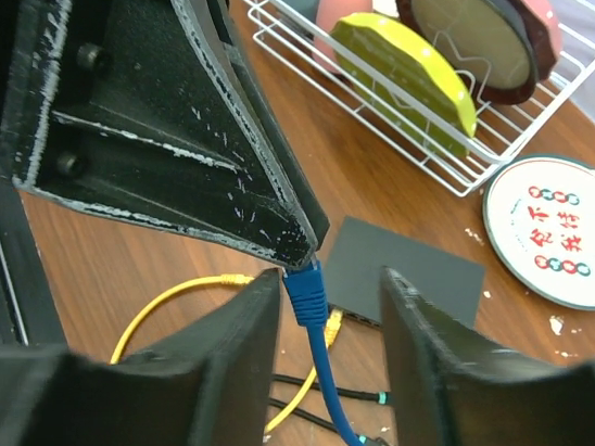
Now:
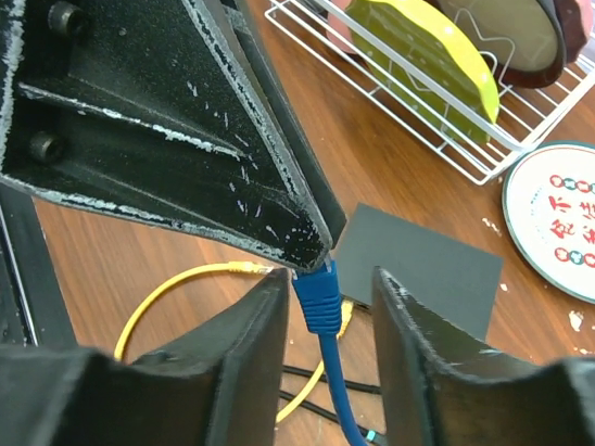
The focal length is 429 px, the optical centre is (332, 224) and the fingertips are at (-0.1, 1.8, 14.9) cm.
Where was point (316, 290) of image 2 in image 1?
[305, 286]
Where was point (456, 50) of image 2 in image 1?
[434, 70]
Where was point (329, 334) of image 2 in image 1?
[317, 327]
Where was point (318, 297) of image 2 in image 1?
[306, 293]
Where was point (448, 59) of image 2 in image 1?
[428, 78]
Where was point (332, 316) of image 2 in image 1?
[319, 309]
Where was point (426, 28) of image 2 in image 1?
[405, 50]
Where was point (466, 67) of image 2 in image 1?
[444, 86]
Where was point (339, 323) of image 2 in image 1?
[325, 317]
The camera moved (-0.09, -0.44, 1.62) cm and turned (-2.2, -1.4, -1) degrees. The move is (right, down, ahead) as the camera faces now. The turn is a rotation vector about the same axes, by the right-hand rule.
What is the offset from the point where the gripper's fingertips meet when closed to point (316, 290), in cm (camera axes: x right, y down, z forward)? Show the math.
Match in image 1: (305, 286)
Lens distortion: small
Corrected for the turn = (305, 286) rotated by (2.2, 1.4, 1) degrees = (315, 269)
Shift in y = 269 − 290 = -21 px
Pixels from centre = 269 − 224 = 45 px
Depth = (focal length × move down − pixels from centre × move ahead) / shift = (429 × (-0.44) − 45 × 1.62) / (-21) = (-188.76 − 72.9) / (-21) = -261.66 / (-21) = 12.5 cm
Right of the camera = (x − centre x) × depth / focal length = (316 − 332) × 12.5 / 429 = -0.5 cm
Down from the camera = (y − centre y) × depth / focal length = (290 − 224) × 12.5 / 429 = 1.9 cm
Offset = (right, down, depth) − fingertips = (-0.5, 1.9, 12.5) − (-0.1, 1.8, 14.9) = (-0.4, 0.1, -2.4) cm
Between the fingers? maybe
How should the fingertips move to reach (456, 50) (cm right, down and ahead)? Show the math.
Match in image 1: (434, 70)
Lens distortion: small
Corrected for the turn = (434, 70) rotated by (2.2, 1.4, 1) degrees = (450, 52)
Shift in x = 450 − 456 = -6 px, too small to triangulate
Depth by eye ≈ 34.0 cm
Right of the camera ≈ 10.0 cm
Down from the camera ≈ -14.0 cm
Offset = (right, down, depth) − fingertips = (10.0, -14.0, 34.0) − (-0.1, 1.8, 14.9) = (10.1, -15.8, 19.1) cm
Between the fingers? no
